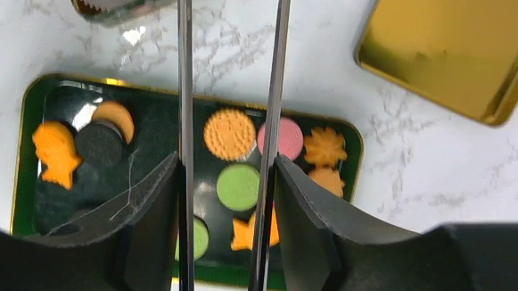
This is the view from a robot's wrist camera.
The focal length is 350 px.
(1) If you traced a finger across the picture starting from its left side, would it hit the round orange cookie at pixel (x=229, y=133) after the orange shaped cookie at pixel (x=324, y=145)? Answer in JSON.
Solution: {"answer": "no"}
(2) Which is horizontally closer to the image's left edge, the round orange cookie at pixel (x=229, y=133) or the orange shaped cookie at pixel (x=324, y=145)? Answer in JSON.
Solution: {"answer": "the round orange cookie"}
